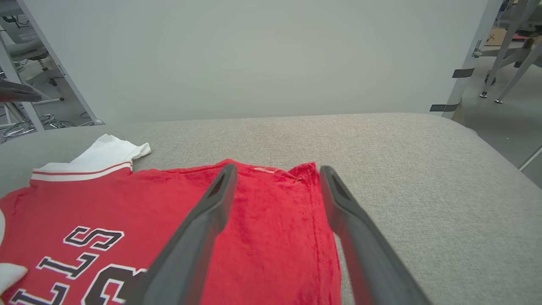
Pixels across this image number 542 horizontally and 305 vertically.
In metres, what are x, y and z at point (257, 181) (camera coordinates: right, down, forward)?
(-0.015, 0.035, 0.250)

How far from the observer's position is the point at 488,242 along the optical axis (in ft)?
0.619

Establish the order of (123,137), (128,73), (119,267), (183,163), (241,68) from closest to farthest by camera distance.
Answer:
(119,267) < (183,163) < (123,137) < (241,68) < (128,73)

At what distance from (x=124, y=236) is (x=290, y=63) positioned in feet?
1.683

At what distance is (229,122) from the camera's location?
437 mm

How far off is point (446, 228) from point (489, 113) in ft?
5.111

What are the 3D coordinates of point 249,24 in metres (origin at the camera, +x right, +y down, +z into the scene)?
(-0.051, -0.318, 0.509)

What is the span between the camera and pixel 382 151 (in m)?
0.307

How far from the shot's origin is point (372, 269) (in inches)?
2.32

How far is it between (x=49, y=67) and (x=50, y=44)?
2290mm

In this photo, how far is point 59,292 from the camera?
0.182 meters

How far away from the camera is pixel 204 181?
273 mm

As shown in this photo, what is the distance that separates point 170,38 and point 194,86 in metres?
0.140

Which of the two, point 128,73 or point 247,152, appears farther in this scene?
point 128,73

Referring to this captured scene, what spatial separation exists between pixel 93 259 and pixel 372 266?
266mm

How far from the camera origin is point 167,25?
540mm

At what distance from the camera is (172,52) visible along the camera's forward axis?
23.05 inches

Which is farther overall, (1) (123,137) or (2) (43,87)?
(2) (43,87)

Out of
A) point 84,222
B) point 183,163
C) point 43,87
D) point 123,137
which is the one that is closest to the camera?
point 84,222

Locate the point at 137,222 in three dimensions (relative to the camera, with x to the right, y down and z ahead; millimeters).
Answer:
(-152, 80, 234)

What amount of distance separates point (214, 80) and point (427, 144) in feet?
1.808

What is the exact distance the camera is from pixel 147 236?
21.9cm

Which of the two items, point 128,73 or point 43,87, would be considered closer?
point 128,73
